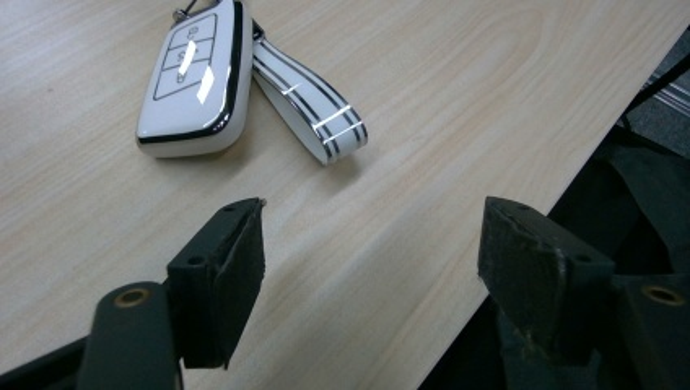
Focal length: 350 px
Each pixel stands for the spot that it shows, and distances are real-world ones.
* **line length the spot at (274, 233) to the spot at (251, 31):** 3.3 inches
* **the spot at (121, 137) distance from lens:** 5.5 inches
* **measured depth of the spot at (591, 124):** 6.1 inches
